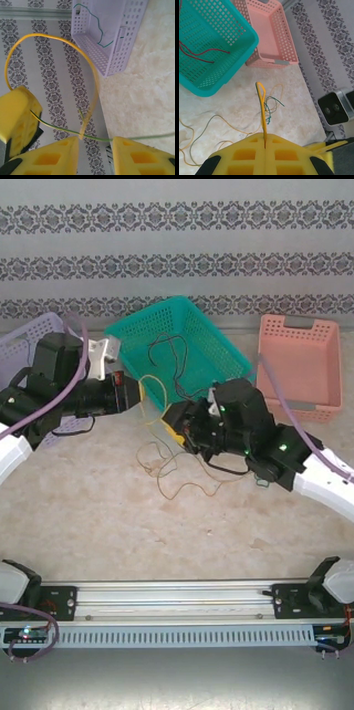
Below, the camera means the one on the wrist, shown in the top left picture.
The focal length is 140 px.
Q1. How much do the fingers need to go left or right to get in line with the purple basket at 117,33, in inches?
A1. 2.2 in right.

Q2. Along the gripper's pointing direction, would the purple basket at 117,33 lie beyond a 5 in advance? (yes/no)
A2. Yes.

